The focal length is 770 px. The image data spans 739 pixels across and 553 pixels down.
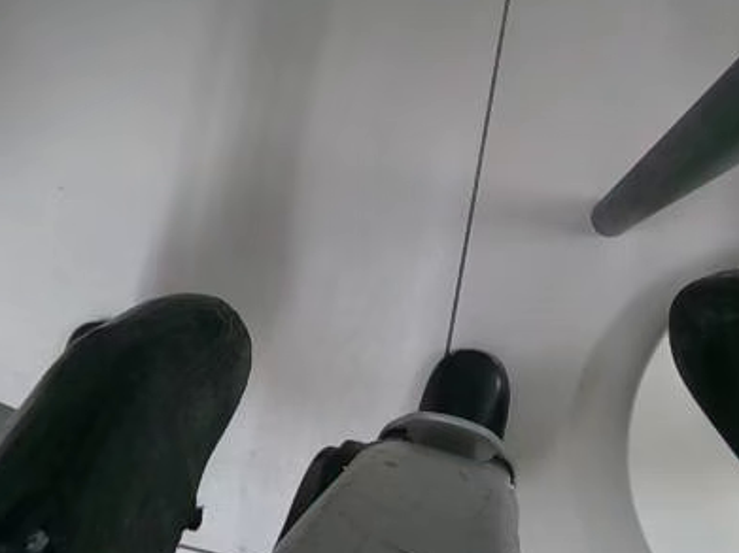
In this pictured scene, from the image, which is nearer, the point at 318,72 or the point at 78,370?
the point at 78,370

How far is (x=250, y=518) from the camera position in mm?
637

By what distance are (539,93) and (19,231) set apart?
468 mm

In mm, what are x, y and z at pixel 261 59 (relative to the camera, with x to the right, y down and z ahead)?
(-95, -192, 662)

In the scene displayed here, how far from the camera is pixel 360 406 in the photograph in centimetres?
62.8

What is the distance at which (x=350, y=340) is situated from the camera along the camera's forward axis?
63.2 centimetres

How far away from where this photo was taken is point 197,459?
0.091 meters

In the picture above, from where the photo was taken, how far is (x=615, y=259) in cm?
60.2

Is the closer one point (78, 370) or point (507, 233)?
point (78, 370)

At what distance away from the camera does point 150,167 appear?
67.3 centimetres

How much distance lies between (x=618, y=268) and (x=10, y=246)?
1.715 ft

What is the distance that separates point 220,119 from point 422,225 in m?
0.202

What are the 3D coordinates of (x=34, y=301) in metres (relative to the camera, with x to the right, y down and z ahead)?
(-0.291, 0.020, 0.673)

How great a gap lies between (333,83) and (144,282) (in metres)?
0.236

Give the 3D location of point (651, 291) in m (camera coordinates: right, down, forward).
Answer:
(0.223, 0.011, 0.598)

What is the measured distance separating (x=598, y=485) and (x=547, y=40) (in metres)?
0.363

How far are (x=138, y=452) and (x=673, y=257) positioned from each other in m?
0.584

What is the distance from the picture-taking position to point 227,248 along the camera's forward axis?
65.5 cm

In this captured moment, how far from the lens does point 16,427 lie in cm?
6.8

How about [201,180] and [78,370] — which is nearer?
[78,370]

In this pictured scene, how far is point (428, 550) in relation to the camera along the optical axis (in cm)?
17.2
